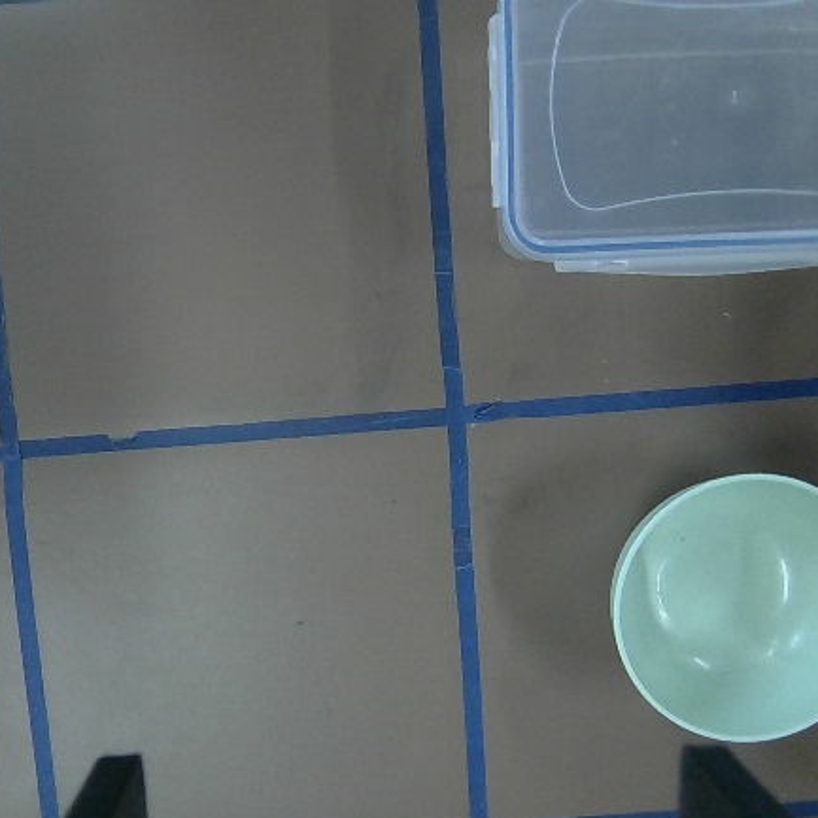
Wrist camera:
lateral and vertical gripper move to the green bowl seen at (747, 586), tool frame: right: 20.9 centimeters and down: 5.1 centimeters
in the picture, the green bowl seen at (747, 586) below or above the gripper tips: above
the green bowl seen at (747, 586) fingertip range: 38.4 centimeters
